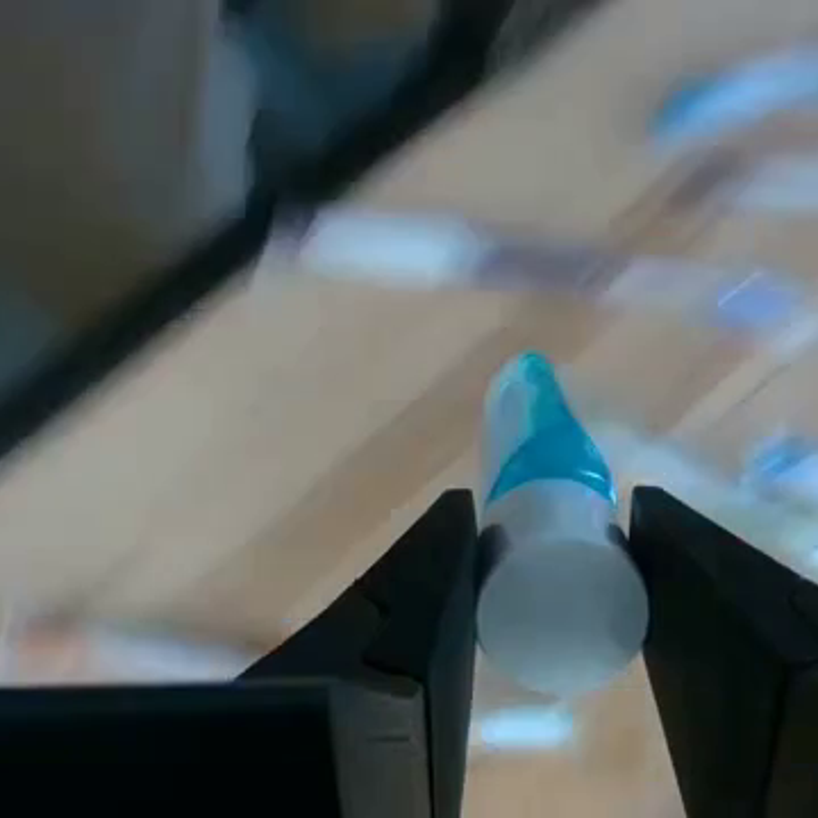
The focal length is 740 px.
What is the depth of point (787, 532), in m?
0.285
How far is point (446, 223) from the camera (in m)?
0.270
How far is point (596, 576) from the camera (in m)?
0.087
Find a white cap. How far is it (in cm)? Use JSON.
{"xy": [562, 591], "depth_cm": 8.7}
